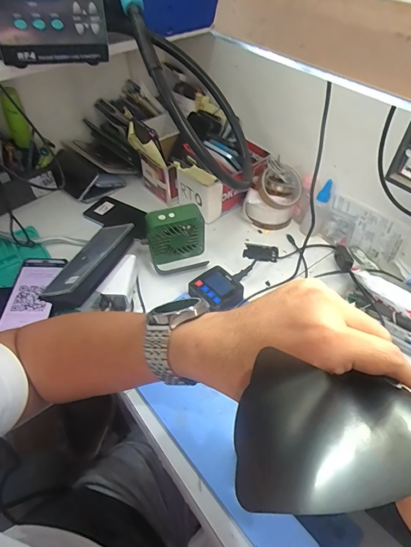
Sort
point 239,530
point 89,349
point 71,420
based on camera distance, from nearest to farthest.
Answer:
1. point 89,349
2. point 239,530
3. point 71,420

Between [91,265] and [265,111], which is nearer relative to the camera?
[91,265]

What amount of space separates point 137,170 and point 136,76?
0.763 ft

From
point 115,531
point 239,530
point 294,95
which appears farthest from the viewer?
point 294,95

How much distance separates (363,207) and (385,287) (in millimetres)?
151

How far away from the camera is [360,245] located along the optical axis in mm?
634

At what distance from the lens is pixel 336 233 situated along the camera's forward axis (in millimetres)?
653

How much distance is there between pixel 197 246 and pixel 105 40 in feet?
1.156

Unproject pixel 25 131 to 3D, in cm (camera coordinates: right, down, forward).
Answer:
(-37.2, -29.4, 71.0)

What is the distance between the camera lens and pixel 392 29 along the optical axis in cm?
17.3

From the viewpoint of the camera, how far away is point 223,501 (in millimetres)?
381

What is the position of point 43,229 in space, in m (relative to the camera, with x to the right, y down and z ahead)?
(-0.341, -0.094, 0.723)

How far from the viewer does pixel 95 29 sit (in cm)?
50.4

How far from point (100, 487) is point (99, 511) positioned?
0.229ft

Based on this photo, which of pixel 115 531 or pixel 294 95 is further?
pixel 294 95

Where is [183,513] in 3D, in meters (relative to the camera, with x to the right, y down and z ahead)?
(-0.036, 0.389, 0.556)

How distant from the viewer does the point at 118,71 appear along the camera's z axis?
0.716 metres

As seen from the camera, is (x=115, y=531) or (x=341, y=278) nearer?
(x=115, y=531)

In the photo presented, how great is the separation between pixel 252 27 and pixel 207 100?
568mm

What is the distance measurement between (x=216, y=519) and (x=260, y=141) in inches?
28.11

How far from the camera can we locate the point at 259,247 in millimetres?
660

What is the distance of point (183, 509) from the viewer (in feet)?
1.833

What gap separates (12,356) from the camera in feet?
1.049
